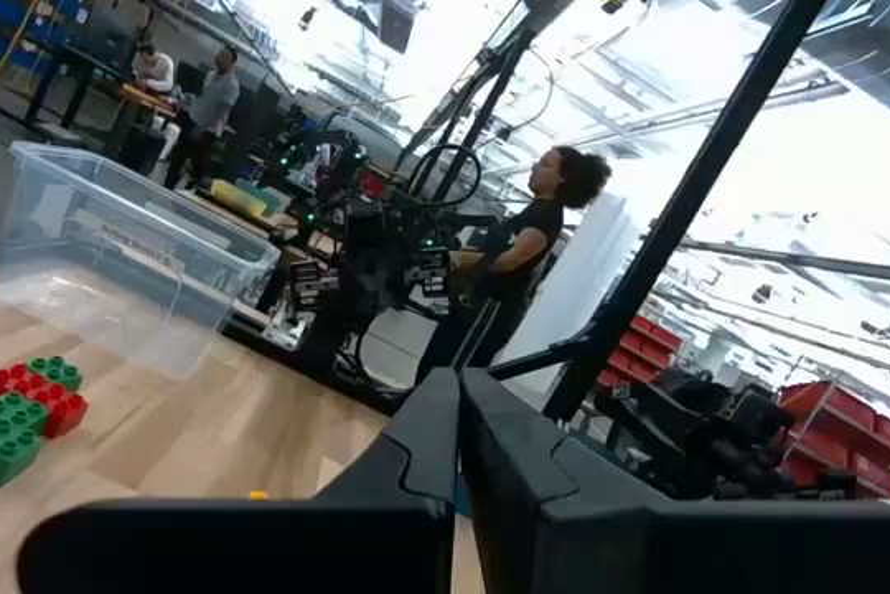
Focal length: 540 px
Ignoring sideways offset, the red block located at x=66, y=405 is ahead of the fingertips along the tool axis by 0.244 m.
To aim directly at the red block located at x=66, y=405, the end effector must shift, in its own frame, down.
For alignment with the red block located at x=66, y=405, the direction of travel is left.
